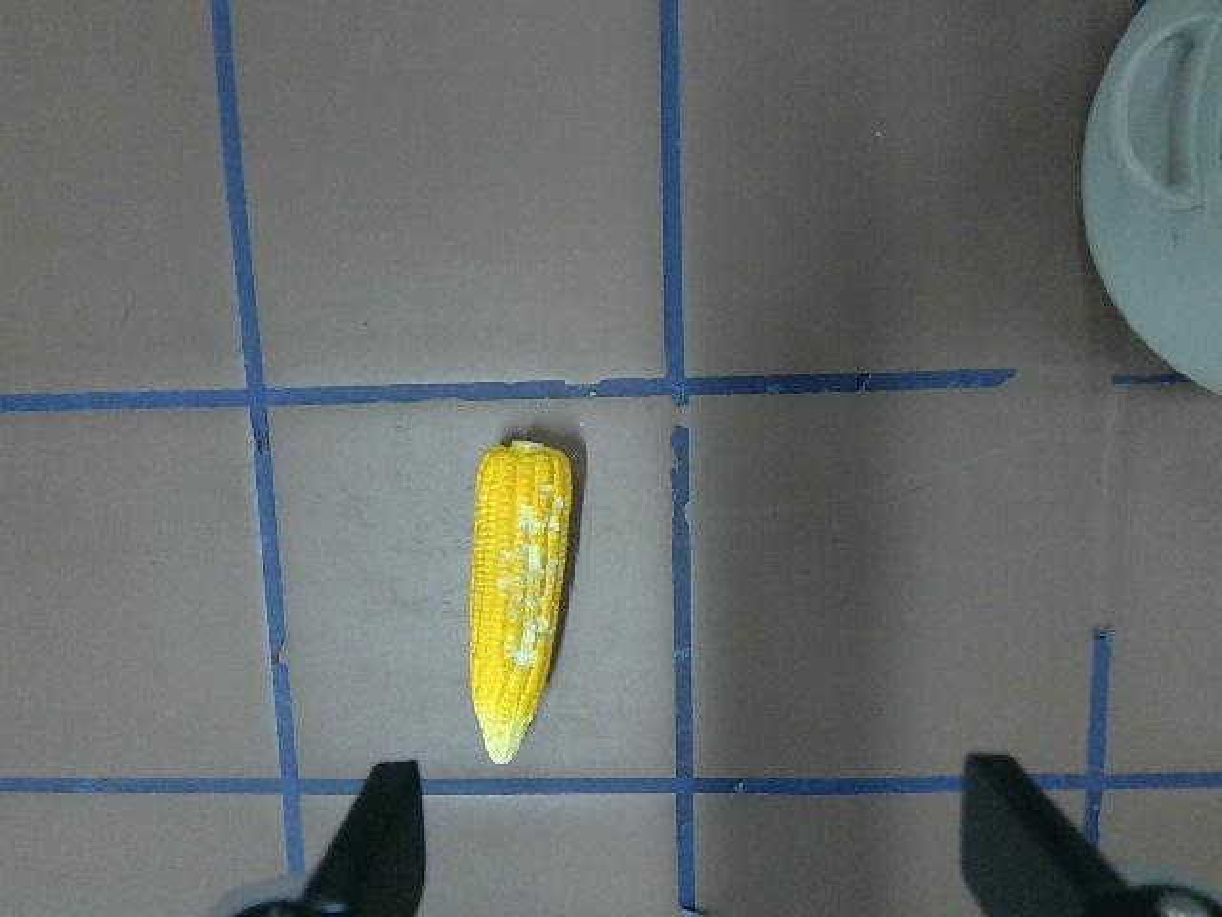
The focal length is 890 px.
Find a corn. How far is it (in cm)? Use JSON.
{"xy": [524, 488], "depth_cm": 45.7}
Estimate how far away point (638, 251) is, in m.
0.48
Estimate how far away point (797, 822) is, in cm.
52.7
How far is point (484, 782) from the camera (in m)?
0.53
